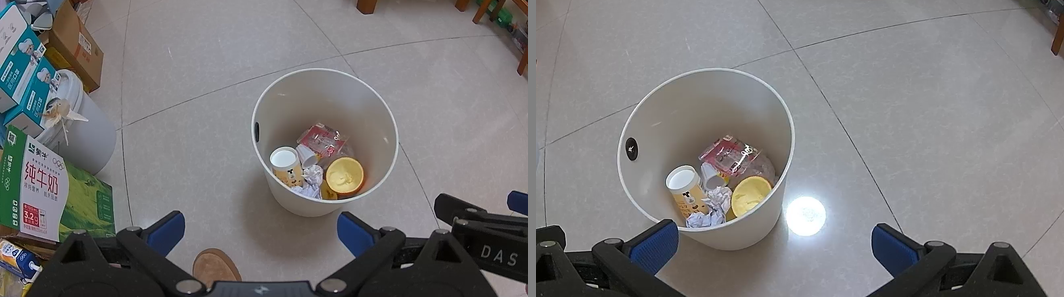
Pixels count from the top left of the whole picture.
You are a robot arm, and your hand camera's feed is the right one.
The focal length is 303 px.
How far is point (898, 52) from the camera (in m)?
0.82
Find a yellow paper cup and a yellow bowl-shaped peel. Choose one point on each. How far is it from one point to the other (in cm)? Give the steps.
Yellow paper cup: pixel (684, 188), depth ~ 48.9 cm
Yellow bowl-shaped peel: pixel (750, 195), depth ~ 50.3 cm
Gap in the image plane ~ 11.1 cm
Depth gap = 50.3 - 48.9 = 1.4 cm
Straight-line distance = sqrt(gap in the image plane**2 + depth gap**2) = sqrt(11.1**2 + 1.4**2) = 11.2 cm
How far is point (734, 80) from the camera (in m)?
0.45
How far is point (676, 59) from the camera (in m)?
0.82
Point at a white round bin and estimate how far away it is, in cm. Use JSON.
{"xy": [653, 112], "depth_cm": 45.1}
